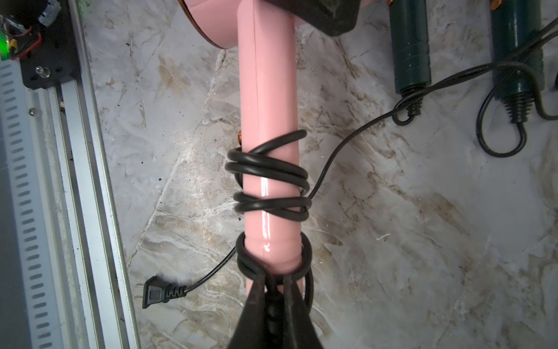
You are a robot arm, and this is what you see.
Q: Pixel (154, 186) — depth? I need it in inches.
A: 9.6 inches.
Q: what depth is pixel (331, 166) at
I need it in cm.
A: 23.4 centimeters.
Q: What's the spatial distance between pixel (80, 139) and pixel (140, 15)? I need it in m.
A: 0.172 meters.
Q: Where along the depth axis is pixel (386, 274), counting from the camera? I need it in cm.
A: 22.2 centimeters.
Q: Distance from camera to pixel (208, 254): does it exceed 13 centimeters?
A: Yes.
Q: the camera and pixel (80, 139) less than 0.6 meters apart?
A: Yes.
